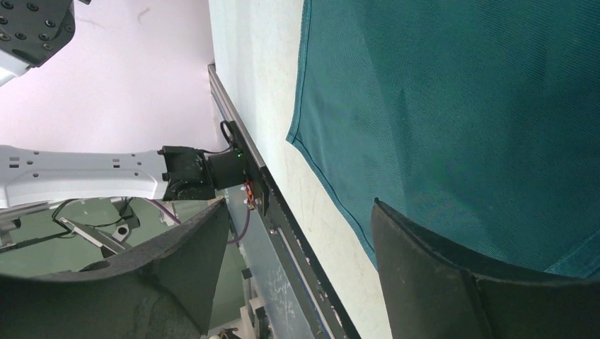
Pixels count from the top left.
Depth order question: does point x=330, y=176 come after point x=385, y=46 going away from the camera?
yes
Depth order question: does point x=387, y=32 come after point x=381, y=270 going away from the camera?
yes
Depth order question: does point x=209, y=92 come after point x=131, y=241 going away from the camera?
no
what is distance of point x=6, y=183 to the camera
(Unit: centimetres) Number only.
34.4
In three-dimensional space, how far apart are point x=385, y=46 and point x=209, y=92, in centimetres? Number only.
68.3
